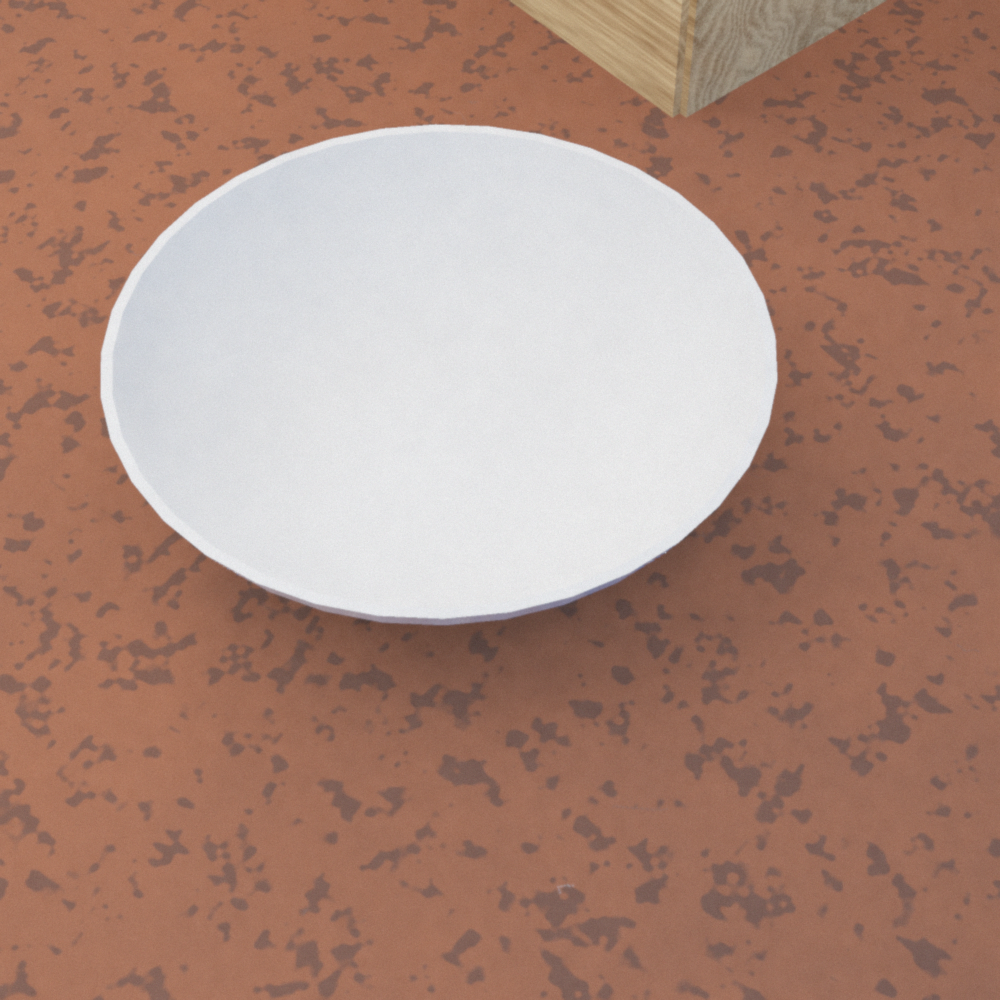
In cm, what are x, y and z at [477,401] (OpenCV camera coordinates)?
(-0.7, -2.8, 56.6)

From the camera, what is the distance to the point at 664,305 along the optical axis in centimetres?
56.7

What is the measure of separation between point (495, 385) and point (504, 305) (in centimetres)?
3.0

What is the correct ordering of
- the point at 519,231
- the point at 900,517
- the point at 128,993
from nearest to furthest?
the point at 128,993 → the point at 900,517 → the point at 519,231

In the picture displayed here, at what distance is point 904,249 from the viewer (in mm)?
611

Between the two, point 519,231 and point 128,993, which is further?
point 519,231

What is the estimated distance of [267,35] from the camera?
0.68 meters

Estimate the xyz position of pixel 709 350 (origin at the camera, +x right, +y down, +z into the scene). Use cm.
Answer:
(5.9, -4.2, 55.1)

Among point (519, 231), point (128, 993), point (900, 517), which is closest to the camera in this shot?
point (128, 993)

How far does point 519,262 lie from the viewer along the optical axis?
58.8 cm

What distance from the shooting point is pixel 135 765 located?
1.619 ft

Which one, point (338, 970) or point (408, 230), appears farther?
point (408, 230)

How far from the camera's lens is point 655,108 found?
0.66m

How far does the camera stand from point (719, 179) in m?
0.63

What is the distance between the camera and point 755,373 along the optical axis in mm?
527

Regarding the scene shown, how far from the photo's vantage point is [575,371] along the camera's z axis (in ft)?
1.88

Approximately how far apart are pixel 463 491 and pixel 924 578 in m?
0.13

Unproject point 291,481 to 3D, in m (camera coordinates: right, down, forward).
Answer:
(-0.058, -0.005, 0.547)

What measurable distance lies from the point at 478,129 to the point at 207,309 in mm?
98

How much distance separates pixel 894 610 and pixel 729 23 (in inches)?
8.57

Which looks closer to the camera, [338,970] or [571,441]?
[338,970]

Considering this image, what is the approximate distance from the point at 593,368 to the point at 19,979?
235 mm

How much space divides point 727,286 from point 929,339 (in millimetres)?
76
